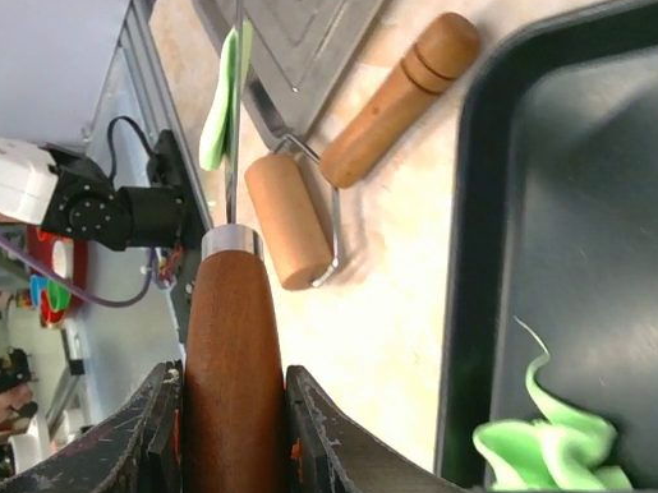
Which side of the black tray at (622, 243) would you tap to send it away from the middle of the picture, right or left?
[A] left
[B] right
[A] left
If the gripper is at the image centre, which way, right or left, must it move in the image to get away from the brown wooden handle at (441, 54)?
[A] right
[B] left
[B] left
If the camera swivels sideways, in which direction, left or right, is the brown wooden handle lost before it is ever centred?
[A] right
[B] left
[B] left
